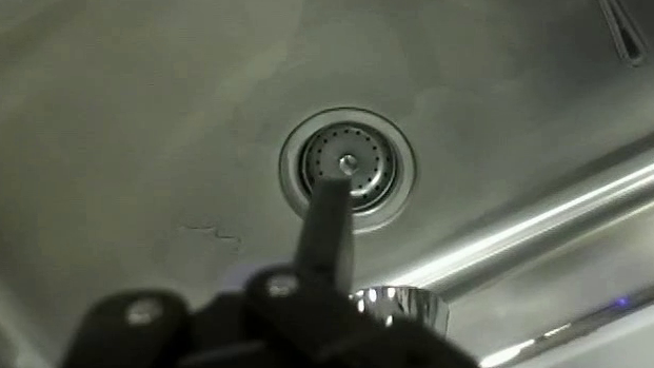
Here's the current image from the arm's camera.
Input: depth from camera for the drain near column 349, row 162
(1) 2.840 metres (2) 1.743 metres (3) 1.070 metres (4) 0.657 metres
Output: 4
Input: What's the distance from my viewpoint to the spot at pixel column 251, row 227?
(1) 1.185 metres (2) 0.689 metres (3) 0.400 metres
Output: 2
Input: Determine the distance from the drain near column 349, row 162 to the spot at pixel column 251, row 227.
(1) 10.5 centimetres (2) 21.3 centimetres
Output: 1
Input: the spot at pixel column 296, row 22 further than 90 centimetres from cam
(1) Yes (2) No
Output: 2
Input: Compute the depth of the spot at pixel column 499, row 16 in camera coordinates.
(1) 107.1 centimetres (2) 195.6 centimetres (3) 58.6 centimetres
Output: 3
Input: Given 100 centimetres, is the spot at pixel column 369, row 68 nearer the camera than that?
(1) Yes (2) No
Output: 1
